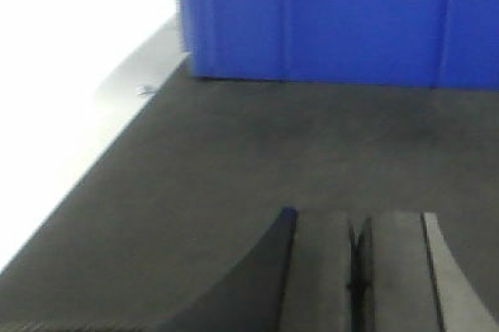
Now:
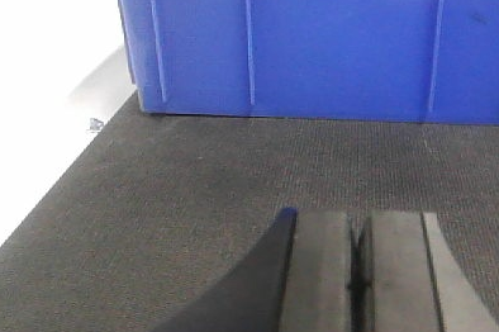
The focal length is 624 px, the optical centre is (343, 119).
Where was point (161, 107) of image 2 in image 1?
[209, 71]
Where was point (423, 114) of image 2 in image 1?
[436, 79]
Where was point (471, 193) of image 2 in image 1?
[477, 141]
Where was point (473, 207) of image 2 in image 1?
[477, 151]
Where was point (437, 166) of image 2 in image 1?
[448, 121]
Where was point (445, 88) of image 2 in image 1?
[455, 56]
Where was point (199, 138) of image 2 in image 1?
[243, 97]
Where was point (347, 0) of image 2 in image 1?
out of view
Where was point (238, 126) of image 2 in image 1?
[276, 87]
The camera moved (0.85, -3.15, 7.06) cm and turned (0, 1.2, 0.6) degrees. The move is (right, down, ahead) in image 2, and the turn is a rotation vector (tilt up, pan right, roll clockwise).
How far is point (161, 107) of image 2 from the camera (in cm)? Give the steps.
Match in image 1: (209, 71)
Lens distortion: small
With the camera's turn undone = (209, 71) rotated by (0, -1.2, -0.6) degrees = (195, 72)
Parallax in y = 72 - 107 = -35 px
Pixels from centre = 72 - 119 = -47 px
Depth = (focal length × move down - pixels from centre × move ahead) / parallax = (624 × (-3.15) - (-47) × 7.06) / (-35) = (-1965.6 - (-331.82)) / (-35) = -1633.78 / (-35) = 46.7 cm
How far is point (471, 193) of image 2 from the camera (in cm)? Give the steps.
Match in image 1: (477, 141)
Lens distortion: small
With the camera's turn undone = (477, 141) rotated by (0, -1.2, -0.6) degrees = (464, 140)
Parallax in y = 140 - 193 = -53 px
Pixels from centre = 140 - 119 = 21 px
Depth = (focal length × move down - pixels from centre × move ahead) / parallax = (624 × (-3.15) - 21 × 7.06) / (-53) = (-1965.6 - 148.26) / (-53) = -2113.86 / (-53) = 39.9 cm
